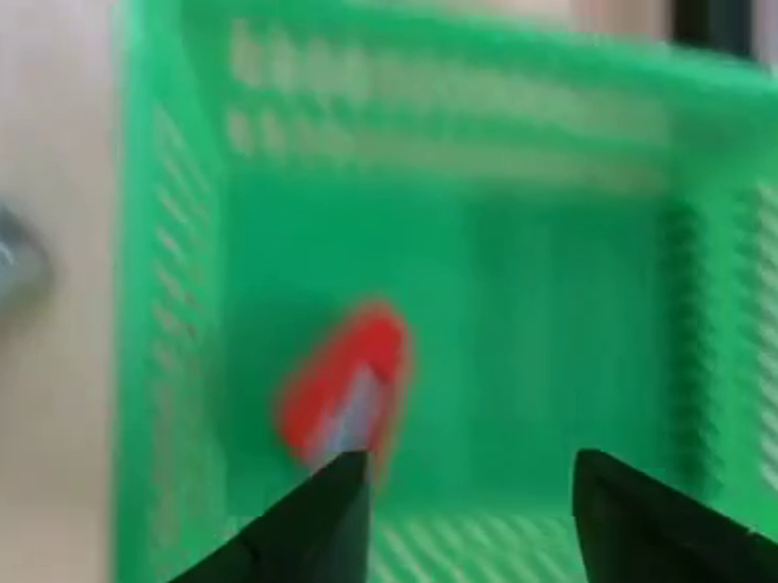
Robot, is the basket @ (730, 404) under 7.4 inches from your finger tips?
yes
